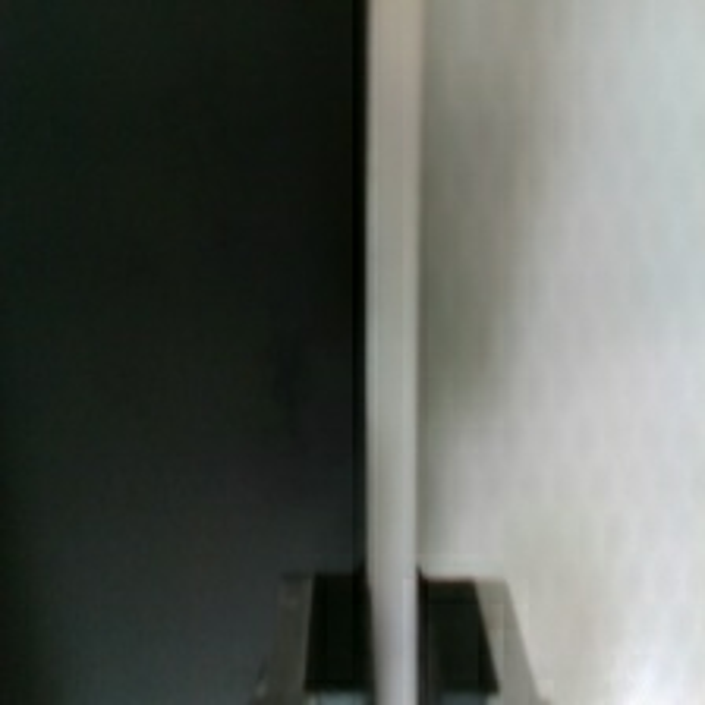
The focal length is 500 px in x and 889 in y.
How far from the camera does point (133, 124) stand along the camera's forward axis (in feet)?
0.400

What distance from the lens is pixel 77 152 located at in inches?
4.80

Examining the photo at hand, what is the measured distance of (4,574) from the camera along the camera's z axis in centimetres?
13.0

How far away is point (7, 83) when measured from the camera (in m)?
0.120

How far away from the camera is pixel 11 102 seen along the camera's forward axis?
12.1 cm

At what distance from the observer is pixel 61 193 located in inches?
4.83

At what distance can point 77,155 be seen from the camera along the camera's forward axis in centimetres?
12.2
